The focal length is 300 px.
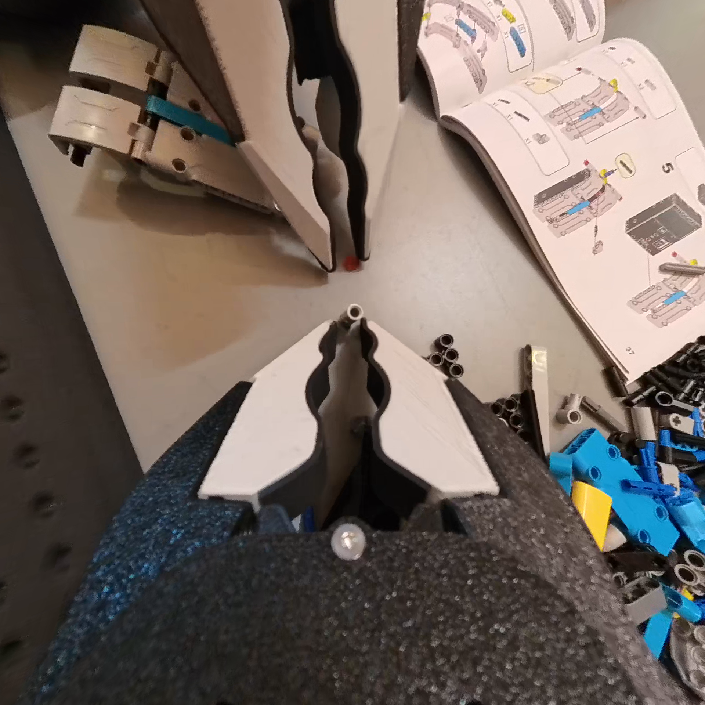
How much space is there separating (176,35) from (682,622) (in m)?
0.29

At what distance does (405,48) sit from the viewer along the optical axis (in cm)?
10.9

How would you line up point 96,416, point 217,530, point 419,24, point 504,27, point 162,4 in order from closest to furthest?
1. point 217,530
2. point 162,4
3. point 419,24
4. point 96,416
5. point 504,27

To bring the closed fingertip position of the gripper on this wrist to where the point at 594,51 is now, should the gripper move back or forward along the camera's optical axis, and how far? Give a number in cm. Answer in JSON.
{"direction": "forward", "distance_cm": 3.2}

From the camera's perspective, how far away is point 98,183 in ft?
0.54

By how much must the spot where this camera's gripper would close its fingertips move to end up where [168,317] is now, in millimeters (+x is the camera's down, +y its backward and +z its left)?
(-3, -1, 94)

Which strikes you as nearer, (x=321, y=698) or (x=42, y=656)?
(x=321, y=698)

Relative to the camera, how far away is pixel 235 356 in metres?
0.15

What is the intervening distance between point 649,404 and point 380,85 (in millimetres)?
197

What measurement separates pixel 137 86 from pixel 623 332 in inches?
10.53

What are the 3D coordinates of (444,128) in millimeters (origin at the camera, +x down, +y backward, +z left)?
(-138, -182, -57)

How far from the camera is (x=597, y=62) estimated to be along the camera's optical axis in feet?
0.58

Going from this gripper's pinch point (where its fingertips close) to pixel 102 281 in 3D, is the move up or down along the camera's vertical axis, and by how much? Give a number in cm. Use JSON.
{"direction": "up", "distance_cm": 2.2}

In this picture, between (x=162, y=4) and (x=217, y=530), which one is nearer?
(x=217, y=530)

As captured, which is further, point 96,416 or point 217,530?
point 96,416

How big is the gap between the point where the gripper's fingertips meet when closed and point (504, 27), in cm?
20.1

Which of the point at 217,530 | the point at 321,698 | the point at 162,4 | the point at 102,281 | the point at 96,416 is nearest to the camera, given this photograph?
the point at 321,698

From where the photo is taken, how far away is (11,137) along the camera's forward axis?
165mm

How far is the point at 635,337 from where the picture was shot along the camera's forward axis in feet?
0.52

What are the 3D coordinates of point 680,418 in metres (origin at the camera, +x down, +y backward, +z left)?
(0.033, -0.147, -0.163)

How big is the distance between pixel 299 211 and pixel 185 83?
0.291 feet

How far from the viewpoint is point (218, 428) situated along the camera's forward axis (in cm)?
7.8

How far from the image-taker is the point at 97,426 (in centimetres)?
13.3

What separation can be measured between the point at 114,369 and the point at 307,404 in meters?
0.12

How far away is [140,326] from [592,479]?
231mm

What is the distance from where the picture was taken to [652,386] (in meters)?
0.15

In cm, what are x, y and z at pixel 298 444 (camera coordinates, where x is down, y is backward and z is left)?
(2.3, -7.4, 1.3)
